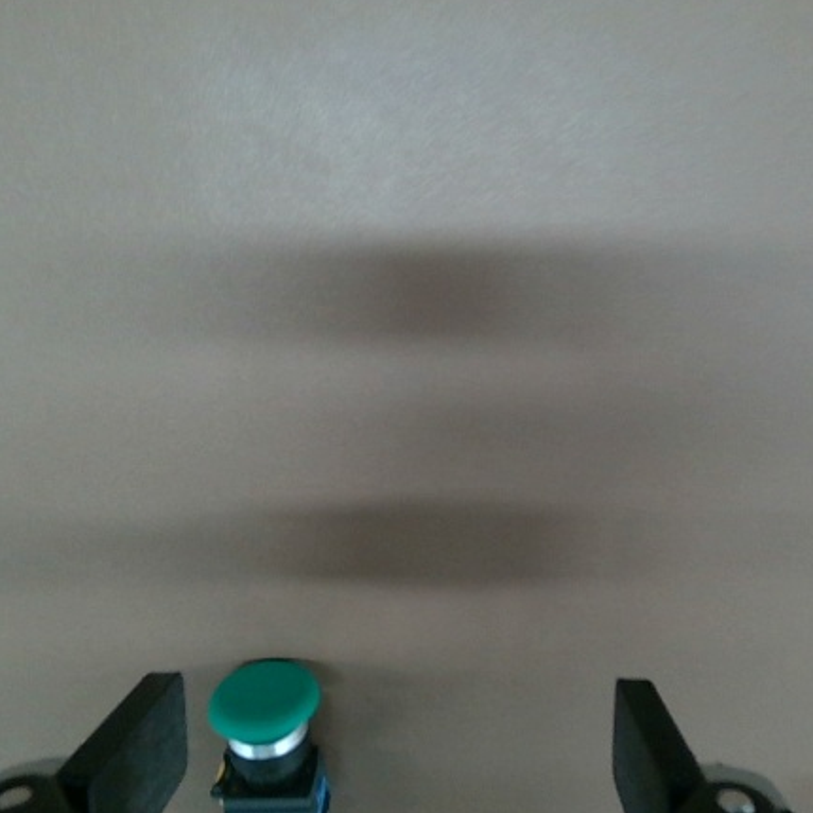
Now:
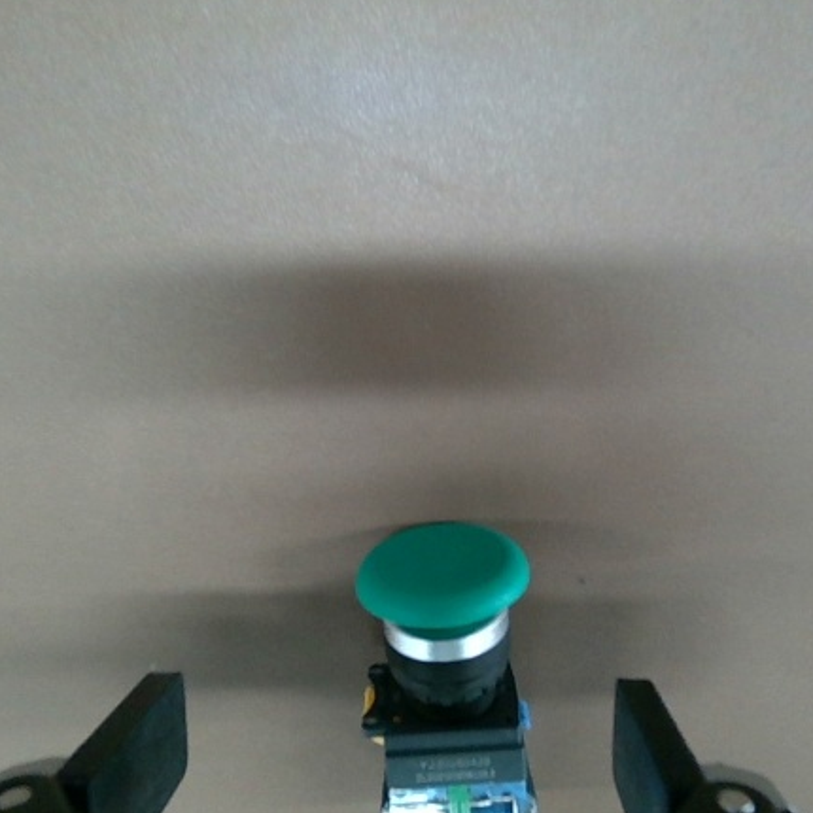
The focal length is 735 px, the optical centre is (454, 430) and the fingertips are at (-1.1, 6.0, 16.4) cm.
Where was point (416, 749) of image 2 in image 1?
[244, 809]
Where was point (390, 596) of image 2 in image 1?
[227, 721]
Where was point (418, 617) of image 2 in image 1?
[245, 733]
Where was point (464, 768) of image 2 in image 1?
out of view
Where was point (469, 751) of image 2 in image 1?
[277, 812]
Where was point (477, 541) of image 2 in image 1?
[290, 680]
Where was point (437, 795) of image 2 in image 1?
out of view
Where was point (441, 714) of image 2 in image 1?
[260, 788]
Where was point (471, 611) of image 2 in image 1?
[279, 728]
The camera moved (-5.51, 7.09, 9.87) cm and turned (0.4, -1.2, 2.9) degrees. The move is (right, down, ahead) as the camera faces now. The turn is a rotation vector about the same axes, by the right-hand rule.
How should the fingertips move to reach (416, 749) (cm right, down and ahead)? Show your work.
Same point in image 1: (244, 809)
Lens distortion: small
With the camera's turn undone = (244, 809) rotated by (-0.4, 1.2, -2.9) degrees = (279, 823)
Disparity in x = 279 - 416 = -137 px
Pixels from centre = 279 - 454 = -175 px
Depth = (focal length * move right - pixels from centre * move ahead) / disparity = (735 * (-5.51) - (-175) * 9.87) / (-137) = (-4049.85 - (-1727.25)) / (-137) = -2322.6 / (-137) = 17.0 cm
Right of the camera = (x - centre x) * depth / focal length = (416 - 454) * 17.0 / 735 = -0.9 cm
Down from the camera = (y - centre y) * depth / focal length = (749 - 430) * 17.0 / 735 = 7.4 cm
From the fingertips = (right, down, depth) - fingertips = (-0.9, 7.4, 17.0) - (-1.1, 6.0, 16.4) = (0.2, 1.4, 0.6) cm
If I closed now, would that point be between the fingertips? maybe
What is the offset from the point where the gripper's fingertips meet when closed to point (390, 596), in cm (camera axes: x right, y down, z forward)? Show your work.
Same point in image 1: (227, 721)
Lens distortion: small
With the camera's turn undone = (227, 721) rotated by (-0.4, 1.2, -2.9) degrees = (258, 736)
Disparity in y = 736 - 596 = 140 px
Pixels from centre = 736 - 430 = 306 px
Depth = (focal length * move down - pixels from centre * move ahead) / disparity = (735 * 7.09 - 306 * 9.87) / 140 = (5211.15 - 3020.22) / 140 = 2190.93 / 140 = 15.6 cm
Right of the camera = (x - centre x) * depth / focal length = (390 - 454) * 15.6 / 735 = -1.4 cm
Down from the camera = (y - centre y) * depth / focal length = (596 - 430) * 15.6 / 735 = 3.5 cm
From the fingertips = (right, down, depth) - fingertips = (-1.4, 3.5, 15.6) - (-1.1, 6.0, 16.4) = (-0.3, -2.5, -0.8) cm
If I closed now, would that point be between the fingertips? no
